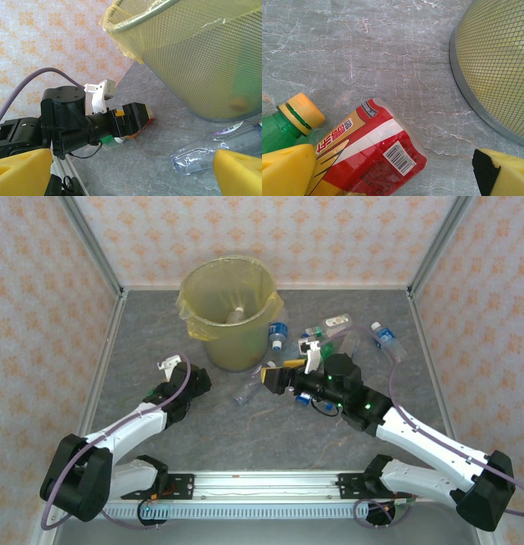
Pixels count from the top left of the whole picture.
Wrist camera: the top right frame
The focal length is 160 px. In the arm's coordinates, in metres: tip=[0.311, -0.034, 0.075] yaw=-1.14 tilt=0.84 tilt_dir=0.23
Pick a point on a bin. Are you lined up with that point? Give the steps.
Bin: pixel (495, 61)
Going straight down, the gripper lands at: (393, 158)
Error right in the picture ≈ 0.091 m
Error up in the picture ≈ 0.077 m
Picture right, in the arm's axes = (cos(yaw), sin(yaw)) = (cos(-1.14), sin(-1.14)) = (0.418, -0.909)
Picture up, in the arm's axes = (-sin(yaw), cos(yaw)) = (0.909, 0.418)
Move = error right * picture right + error up * picture up = 0.091 * (0.418, -0.909) + 0.077 * (0.909, 0.418) = (0.108, -0.051) m
New position = tip + move = (0.311, -0.034) + (0.108, -0.051) = (0.419, -0.085) m
Distance to move = sqrt(0.108^2 + (-0.051)^2) = 0.119 m
Lined up (within 0.02 m)? 0.119 >= 0.02, so no
